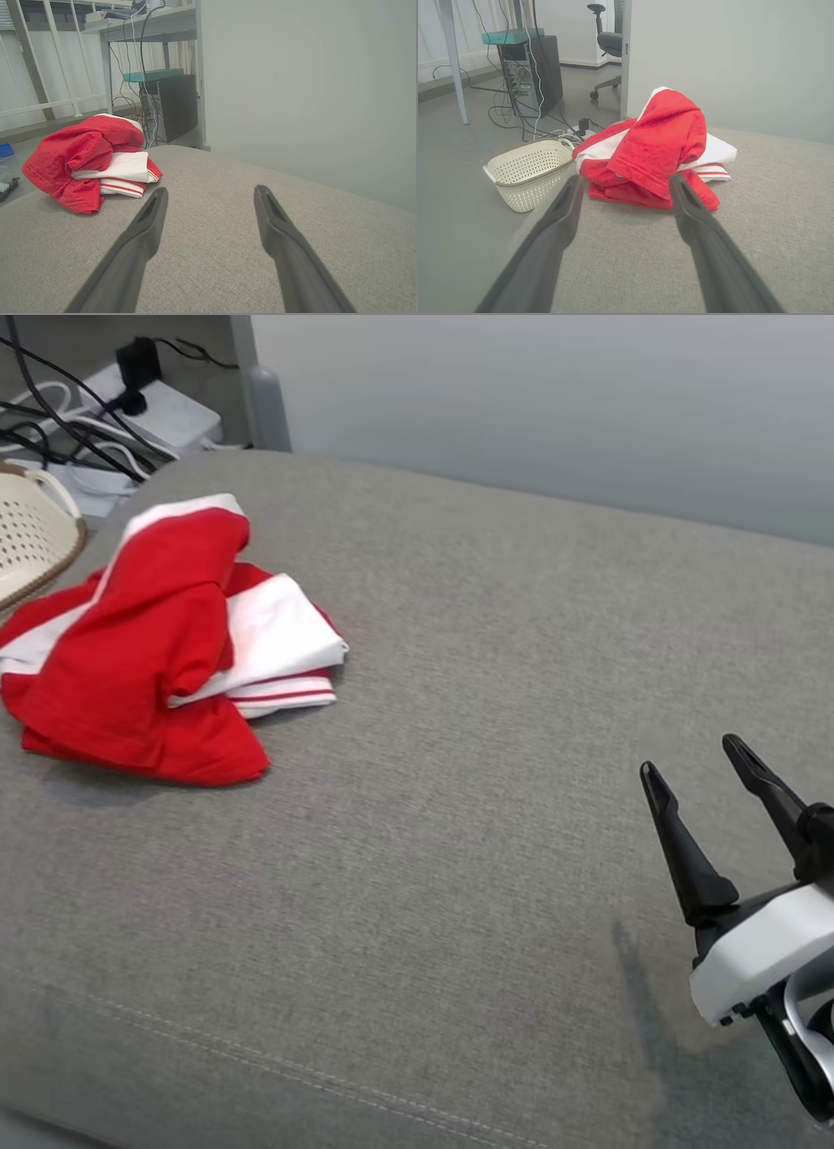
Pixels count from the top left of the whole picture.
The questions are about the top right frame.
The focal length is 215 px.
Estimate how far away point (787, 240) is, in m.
0.249
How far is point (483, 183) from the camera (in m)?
1.049
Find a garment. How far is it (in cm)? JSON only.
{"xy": [656, 151], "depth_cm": 24.0}
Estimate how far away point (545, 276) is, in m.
0.064
